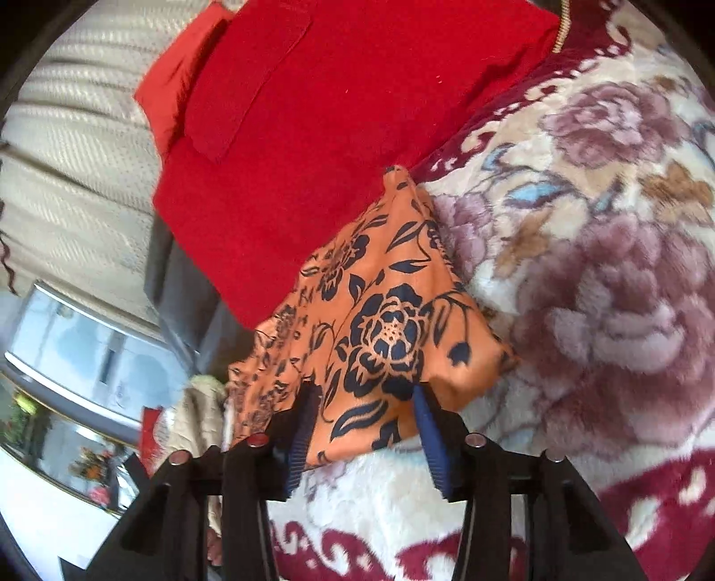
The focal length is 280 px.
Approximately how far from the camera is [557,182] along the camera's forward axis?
130 mm

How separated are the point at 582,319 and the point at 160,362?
1525 mm

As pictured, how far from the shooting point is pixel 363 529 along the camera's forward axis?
0.450 feet

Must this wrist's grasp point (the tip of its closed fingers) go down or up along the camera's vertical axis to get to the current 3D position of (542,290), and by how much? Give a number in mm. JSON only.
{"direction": "up", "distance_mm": 48}

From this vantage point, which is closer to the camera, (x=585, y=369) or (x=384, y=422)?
(x=585, y=369)

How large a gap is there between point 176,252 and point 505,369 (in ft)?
2.825

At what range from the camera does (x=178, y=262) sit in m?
0.696

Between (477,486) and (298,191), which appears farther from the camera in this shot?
(298,191)

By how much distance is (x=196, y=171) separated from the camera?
0.460m

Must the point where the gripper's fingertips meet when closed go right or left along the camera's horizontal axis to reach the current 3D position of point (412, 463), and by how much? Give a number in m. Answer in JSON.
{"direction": "right", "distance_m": 0.027}

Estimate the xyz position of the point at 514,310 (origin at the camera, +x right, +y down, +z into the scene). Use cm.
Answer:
(8.5, -0.1, 13.5)

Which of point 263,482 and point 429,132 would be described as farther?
point 429,132

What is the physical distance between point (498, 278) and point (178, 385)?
1.434 metres

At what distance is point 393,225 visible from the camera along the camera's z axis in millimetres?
193

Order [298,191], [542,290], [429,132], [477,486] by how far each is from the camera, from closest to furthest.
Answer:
[477,486], [542,290], [429,132], [298,191]

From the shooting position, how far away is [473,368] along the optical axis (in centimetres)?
10.8

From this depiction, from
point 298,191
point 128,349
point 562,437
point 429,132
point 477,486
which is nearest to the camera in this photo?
point 477,486

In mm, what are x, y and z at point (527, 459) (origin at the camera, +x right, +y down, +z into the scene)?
(51, 45, 63)

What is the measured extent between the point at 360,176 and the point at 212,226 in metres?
0.349

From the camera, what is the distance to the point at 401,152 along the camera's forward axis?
315mm

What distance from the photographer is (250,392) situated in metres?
0.358

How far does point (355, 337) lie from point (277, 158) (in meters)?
0.367

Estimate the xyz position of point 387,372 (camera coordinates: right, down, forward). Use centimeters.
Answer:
(1.5, 3.3, 14.4)

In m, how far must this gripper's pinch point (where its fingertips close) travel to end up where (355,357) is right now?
0.036

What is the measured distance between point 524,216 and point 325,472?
24.3 centimetres

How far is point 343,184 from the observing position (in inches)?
14.60

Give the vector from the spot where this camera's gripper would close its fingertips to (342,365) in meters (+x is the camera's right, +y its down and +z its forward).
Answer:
(-0.012, -0.002, 0.043)
